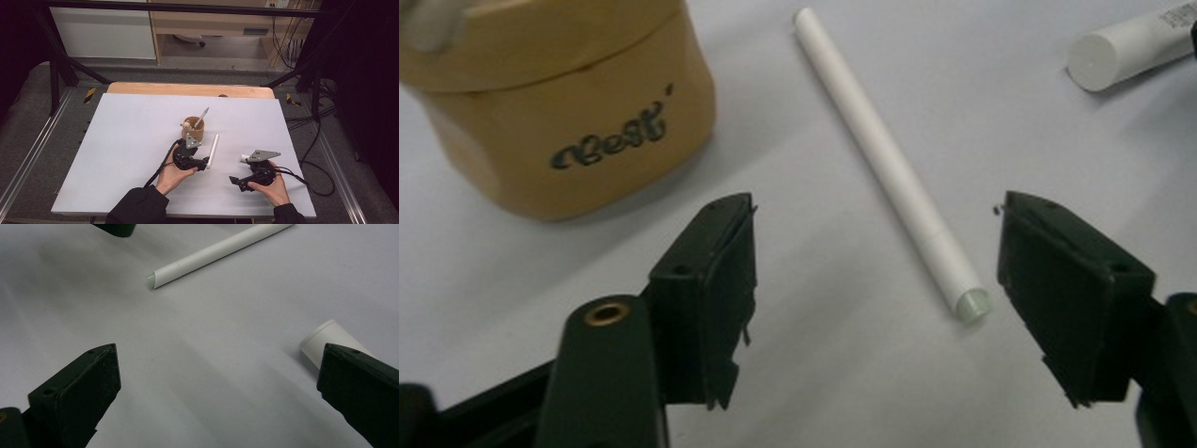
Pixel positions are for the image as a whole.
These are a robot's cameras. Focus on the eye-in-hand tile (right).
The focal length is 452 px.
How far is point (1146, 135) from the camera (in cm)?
18.9
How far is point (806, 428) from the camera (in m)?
0.126
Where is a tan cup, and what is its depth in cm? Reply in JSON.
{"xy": [563, 96], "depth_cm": 11.0}
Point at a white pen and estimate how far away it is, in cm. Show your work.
Position in the image: (891, 162)
Endpoints: (873, 174), (903, 157)
Span in the image = √((903 − 873)² + (174 − 157)²) = 34 px
Physical span ≈ 1.2 cm
Depth = focal length × physical span / span in the image = 452 × 1.2 / 34 = 16.0 cm
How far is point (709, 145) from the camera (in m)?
0.171
